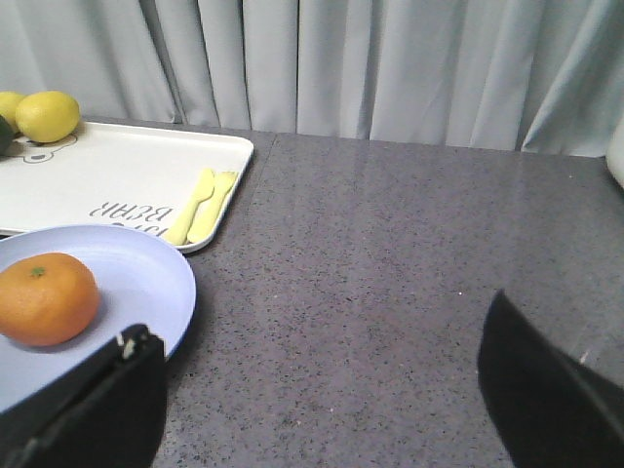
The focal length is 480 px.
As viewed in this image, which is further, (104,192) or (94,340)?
(104,192)

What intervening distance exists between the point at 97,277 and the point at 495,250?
401 mm

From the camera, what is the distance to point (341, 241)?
516 mm

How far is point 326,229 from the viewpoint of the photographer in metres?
0.532

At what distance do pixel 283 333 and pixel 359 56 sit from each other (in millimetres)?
421

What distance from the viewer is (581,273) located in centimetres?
49.0

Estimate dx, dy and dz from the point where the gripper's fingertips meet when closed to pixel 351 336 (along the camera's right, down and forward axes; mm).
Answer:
(33, 64, 287)

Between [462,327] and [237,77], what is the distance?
1.561 feet

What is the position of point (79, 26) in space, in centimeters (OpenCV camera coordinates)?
(-32.1, -27.4, 67.8)

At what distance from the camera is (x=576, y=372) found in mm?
85

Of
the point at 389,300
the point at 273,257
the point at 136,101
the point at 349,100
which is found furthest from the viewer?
the point at 136,101

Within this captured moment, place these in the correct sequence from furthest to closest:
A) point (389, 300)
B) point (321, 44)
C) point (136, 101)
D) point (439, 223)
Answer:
1. point (136, 101)
2. point (321, 44)
3. point (439, 223)
4. point (389, 300)

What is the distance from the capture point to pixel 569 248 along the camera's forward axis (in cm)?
52.6

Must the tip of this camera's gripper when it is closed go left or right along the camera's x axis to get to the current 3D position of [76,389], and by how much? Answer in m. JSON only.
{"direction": "left", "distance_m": 0.043}

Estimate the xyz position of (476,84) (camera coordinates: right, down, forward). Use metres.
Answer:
(0.233, -0.192, 0.672)

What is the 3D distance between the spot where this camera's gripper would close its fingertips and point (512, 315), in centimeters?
4.6

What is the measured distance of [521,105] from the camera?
0.684m

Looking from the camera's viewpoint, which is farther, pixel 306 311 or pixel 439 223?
pixel 439 223

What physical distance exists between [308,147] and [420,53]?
0.199 m

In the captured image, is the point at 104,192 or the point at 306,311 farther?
the point at 104,192

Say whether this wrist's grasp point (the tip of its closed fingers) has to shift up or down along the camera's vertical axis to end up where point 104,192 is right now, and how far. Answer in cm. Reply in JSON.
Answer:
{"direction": "up", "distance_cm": 6.7}

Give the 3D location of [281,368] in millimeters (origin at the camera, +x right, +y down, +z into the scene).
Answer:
(-22, 113, 374)

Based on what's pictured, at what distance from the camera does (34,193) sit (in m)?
0.558

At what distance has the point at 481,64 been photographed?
0.655 meters

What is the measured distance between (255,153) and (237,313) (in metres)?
0.313

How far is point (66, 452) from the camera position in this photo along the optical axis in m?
0.076

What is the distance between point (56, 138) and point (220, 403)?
48.2cm
